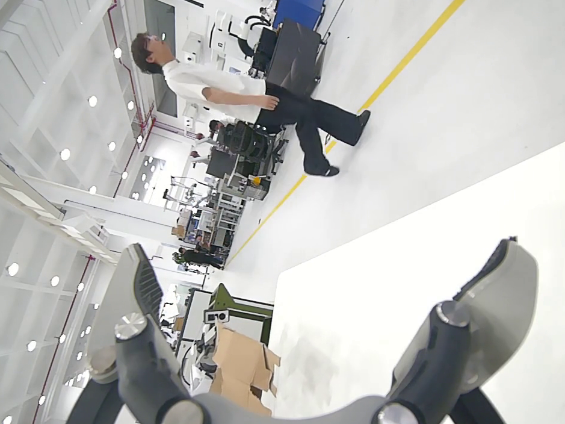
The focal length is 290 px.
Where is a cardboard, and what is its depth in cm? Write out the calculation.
Location: (246, 363)
Edge pixels: (217, 365), (274, 373)
Apparent size = sqrt((274 - 217)^2 + (373 - 365)^2) = 58 px
Real size: about 11.5 cm
Depth = focal length * real size / apparent size = 290 * 11.5 / 58 = 57.5 cm
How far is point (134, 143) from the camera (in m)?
5.945
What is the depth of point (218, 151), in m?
3.727
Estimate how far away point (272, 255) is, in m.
3.049
